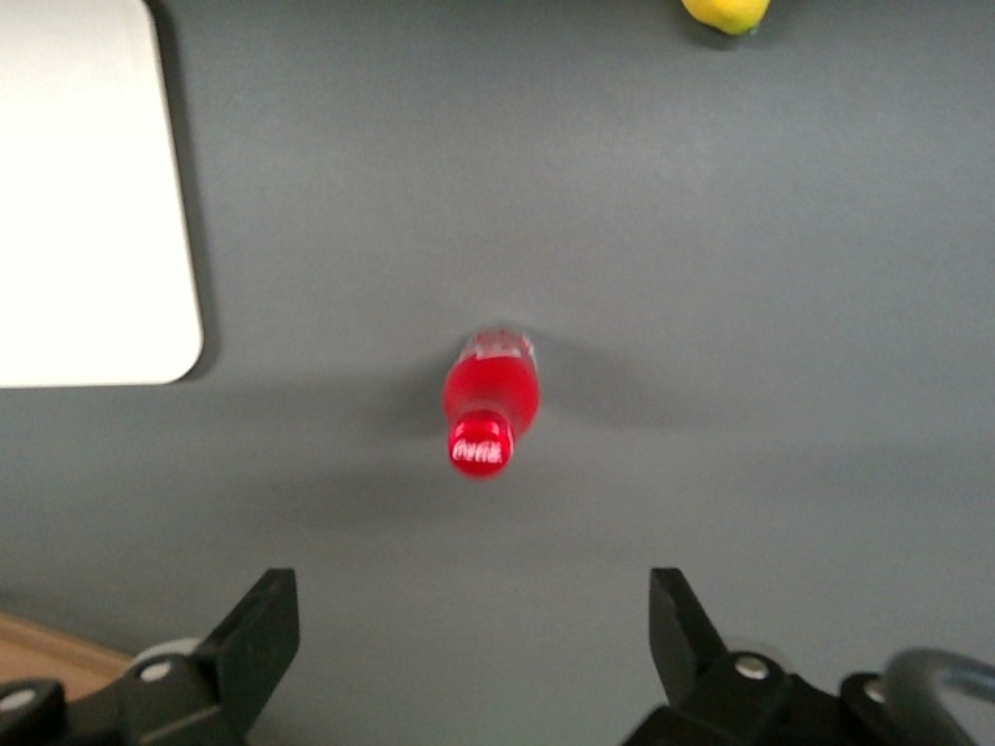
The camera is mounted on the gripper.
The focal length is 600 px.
Query: Is the tray seen at column 87, row 204 left or right of the gripper, and by how much? In cm, please. Return JSON. Positive means left.
Result: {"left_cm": 27.8}
Query: how far ahead along the gripper direction is the tray seen at column 87, row 204
In cm, please. Return JSON.
Result: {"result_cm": 27.1}
